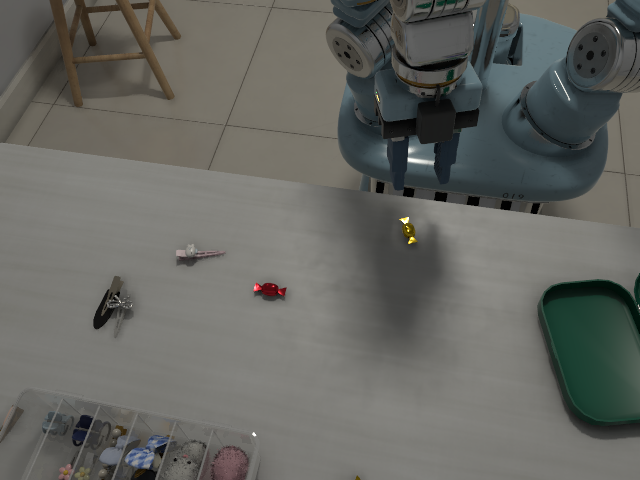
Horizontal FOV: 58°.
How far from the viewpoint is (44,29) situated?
1.953 metres

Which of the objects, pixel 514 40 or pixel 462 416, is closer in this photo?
pixel 462 416

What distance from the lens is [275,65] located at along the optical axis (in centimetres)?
196.3

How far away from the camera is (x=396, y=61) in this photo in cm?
51.8

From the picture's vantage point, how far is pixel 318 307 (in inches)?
25.12

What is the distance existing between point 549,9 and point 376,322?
6.107 feet

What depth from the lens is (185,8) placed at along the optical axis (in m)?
2.154

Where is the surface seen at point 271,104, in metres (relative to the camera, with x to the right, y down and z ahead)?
(-0.158, -0.442, 1.863)

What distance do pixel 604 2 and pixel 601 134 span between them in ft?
4.238

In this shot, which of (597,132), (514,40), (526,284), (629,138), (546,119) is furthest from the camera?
(629,138)

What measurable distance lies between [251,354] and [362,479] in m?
0.170

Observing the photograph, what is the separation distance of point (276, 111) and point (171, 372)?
4.456ft

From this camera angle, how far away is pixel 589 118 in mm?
972

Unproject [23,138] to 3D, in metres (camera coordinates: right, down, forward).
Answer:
(-0.950, -0.325, 1.832)

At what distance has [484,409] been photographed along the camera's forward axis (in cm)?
57.0

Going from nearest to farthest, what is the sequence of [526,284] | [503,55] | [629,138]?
[526,284] < [503,55] < [629,138]

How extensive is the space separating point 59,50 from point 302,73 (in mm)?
875

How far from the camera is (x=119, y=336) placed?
630 millimetres

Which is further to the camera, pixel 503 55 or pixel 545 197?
pixel 503 55

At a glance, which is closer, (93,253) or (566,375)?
(566,375)

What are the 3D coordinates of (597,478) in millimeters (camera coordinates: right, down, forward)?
(258, 222, 531)

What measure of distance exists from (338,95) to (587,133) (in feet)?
3.293

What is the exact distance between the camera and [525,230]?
68.0 centimetres
